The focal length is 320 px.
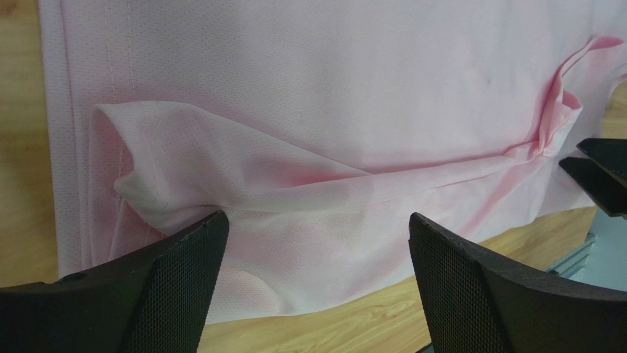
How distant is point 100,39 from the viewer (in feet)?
0.35

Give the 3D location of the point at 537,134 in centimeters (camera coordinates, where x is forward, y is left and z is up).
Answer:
(32.4, -22.6, 4.7)

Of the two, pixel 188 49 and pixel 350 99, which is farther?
pixel 350 99

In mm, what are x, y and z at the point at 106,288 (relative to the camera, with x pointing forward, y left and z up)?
(65, 44, -22)

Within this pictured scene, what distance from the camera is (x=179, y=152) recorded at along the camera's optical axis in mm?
129

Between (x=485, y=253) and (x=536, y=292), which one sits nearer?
(x=536, y=292)

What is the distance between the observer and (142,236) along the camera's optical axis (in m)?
0.13

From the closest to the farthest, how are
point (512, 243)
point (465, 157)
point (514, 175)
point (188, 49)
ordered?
1. point (188, 49)
2. point (465, 157)
3. point (514, 175)
4. point (512, 243)

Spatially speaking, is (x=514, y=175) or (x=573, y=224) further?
(x=573, y=224)

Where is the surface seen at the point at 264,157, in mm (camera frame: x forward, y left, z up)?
(153, 25, 11)

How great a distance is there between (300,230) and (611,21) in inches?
16.52

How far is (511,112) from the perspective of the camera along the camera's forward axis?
281mm

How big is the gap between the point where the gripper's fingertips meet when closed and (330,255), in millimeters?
55

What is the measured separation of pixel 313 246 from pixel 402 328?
16.6 centimetres

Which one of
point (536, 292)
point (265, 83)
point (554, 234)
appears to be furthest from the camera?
point (554, 234)

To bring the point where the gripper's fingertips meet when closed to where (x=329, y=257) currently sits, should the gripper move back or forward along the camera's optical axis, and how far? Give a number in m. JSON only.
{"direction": "forward", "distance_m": 0.047}

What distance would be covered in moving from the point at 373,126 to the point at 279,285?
0.11 m

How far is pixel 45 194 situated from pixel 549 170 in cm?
45.2

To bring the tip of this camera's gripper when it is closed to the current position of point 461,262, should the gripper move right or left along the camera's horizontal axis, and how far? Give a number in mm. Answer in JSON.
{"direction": "right", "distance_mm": 43}

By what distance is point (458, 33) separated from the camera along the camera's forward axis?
0.688 feet

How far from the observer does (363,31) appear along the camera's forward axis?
167mm

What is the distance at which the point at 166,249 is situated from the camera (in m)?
0.10

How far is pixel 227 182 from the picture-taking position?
0.468 ft

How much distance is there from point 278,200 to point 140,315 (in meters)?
0.09

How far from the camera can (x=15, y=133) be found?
10.2 centimetres

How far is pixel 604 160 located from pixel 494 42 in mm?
166

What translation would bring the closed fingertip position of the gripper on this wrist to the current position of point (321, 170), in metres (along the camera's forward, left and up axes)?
(0.026, -0.003, 0.024)
